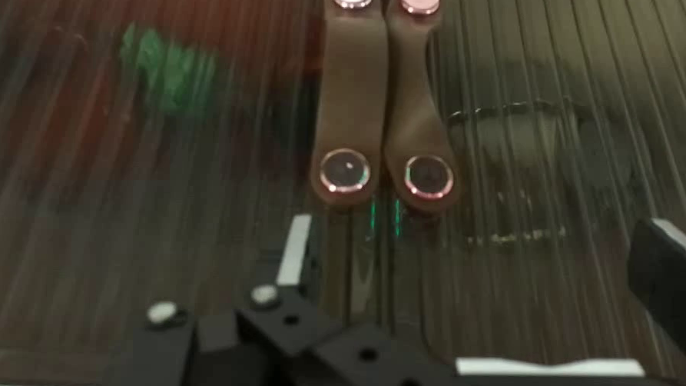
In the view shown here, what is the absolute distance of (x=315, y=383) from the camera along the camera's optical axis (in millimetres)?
96

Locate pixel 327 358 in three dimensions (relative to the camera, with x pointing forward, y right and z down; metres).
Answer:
(0.091, -0.002, 0.026)

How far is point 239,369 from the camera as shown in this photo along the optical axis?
0.113m

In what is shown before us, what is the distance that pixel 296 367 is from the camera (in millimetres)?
100

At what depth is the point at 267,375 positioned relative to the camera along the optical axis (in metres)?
0.117

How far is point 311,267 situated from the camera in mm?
135

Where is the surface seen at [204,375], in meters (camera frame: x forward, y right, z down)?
(0.110, -0.026, 0.035)

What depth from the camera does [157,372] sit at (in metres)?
0.094

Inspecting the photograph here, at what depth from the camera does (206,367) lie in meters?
0.109

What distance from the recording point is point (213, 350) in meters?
0.109

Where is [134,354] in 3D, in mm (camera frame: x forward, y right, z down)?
(98, -35, 27)

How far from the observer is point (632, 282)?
15.8cm
